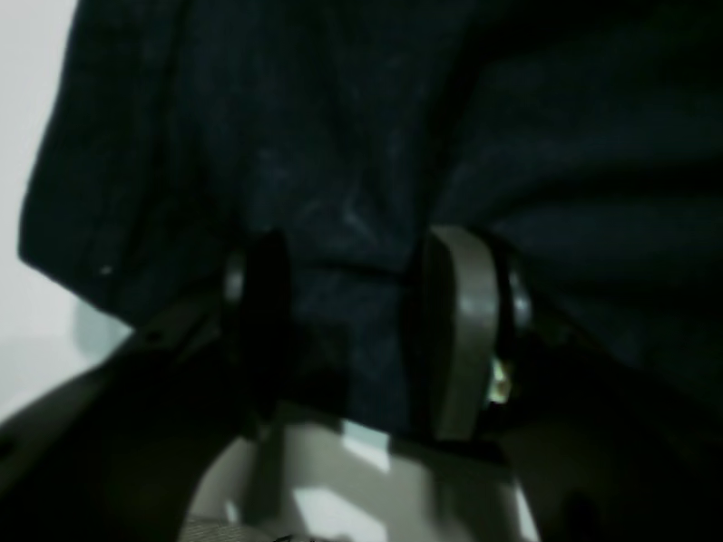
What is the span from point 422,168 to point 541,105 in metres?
0.034

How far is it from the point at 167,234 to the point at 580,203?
0.328 feet

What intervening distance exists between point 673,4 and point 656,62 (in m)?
0.014

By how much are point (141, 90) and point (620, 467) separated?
4.93 inches

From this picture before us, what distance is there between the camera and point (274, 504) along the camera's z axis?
11.9 cm

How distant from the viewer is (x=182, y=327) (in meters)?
0.084

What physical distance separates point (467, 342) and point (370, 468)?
0.052 metres

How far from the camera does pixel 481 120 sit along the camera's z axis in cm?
11.9

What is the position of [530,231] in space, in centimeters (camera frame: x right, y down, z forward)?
(4.0, -0.9, 11.6)

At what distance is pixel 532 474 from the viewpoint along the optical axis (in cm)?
8.3

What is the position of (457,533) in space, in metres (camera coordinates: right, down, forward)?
(0.024, 0.064, 0.117)

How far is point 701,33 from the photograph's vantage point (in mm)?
123

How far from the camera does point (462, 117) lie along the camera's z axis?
0.389ft

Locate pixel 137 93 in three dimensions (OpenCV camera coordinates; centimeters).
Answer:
(-5.4, -4.2, 12.1)

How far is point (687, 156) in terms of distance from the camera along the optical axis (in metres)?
0.115

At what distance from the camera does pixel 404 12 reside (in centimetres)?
12.4

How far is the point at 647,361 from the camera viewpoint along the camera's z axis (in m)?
0.113
